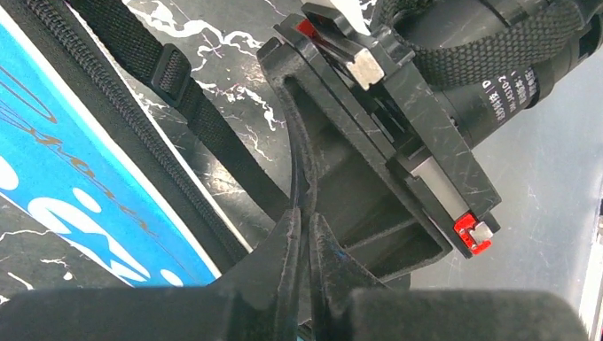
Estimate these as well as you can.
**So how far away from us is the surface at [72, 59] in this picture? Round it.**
Approximately 4 in

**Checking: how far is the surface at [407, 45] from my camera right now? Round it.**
Approximately 4 in

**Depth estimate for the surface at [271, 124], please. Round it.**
Approximately 15 in

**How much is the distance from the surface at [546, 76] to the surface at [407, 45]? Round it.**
Approximately 2 in

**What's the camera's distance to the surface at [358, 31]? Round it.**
Approximately 4 in

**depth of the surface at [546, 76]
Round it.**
Approximately 5 in

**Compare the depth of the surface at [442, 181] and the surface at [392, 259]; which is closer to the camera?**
The surface at [442, 181]

